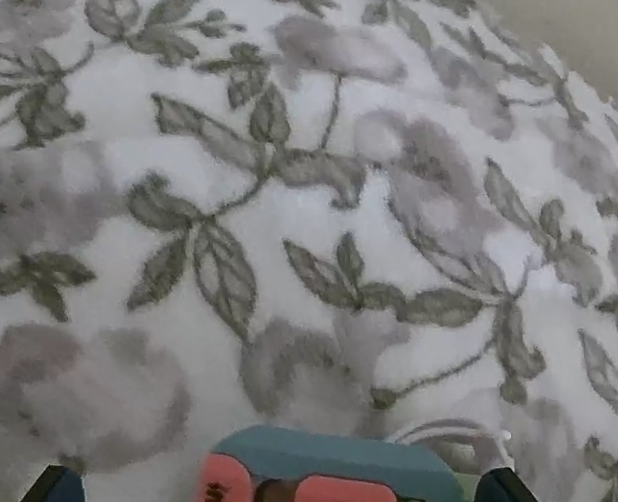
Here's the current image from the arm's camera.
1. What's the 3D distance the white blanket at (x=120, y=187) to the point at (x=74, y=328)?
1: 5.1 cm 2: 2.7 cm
1
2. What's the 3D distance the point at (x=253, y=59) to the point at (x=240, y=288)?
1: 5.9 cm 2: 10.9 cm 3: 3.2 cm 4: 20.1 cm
2
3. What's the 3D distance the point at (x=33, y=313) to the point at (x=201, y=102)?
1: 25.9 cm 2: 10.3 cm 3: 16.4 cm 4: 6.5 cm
2
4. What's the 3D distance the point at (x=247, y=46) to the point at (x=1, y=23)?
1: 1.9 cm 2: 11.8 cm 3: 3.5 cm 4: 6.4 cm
2
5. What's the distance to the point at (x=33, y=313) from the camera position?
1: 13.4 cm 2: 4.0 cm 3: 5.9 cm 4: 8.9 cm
1
